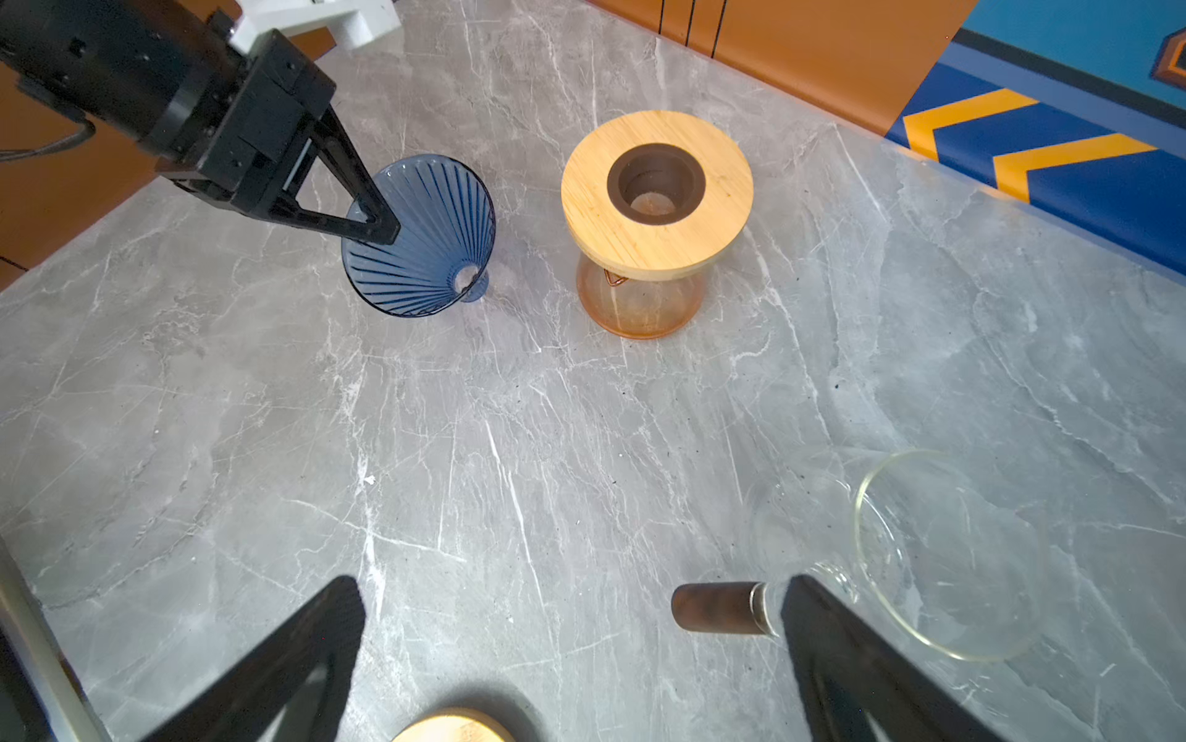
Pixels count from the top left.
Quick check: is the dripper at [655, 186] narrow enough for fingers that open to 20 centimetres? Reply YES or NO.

YES

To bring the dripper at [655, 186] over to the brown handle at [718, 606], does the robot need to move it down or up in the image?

Down

